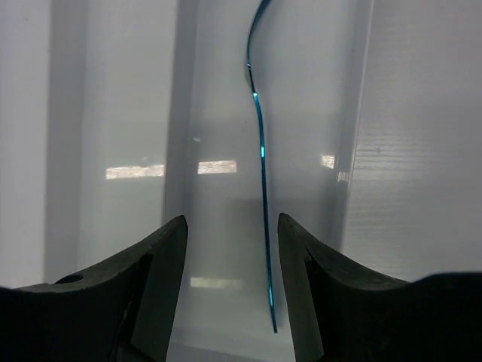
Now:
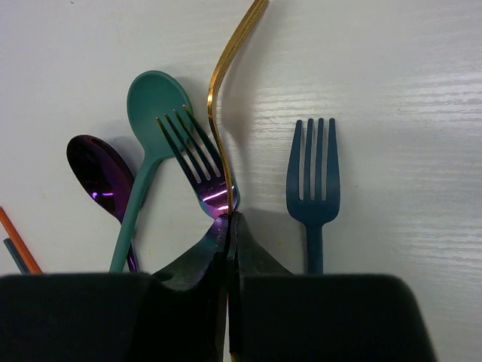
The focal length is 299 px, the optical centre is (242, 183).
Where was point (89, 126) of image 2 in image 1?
out of view
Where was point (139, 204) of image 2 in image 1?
out of view
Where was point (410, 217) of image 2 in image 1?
out of view
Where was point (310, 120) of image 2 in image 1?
out of view
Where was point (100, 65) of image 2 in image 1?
out of view
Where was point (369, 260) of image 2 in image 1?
out of view
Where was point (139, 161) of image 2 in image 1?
out of view
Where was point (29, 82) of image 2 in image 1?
out of view
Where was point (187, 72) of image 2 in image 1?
out of view
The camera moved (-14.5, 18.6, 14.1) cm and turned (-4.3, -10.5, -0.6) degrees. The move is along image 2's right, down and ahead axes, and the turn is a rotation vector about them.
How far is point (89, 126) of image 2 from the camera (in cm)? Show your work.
Match in image 1: out of view, so can't triangulate
Estimated depth ≈ 18.7 cm
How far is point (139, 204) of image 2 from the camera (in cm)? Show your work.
Match in image 1: out of view, so can't triangulate
Estimated depth ≈ 17.2 cm
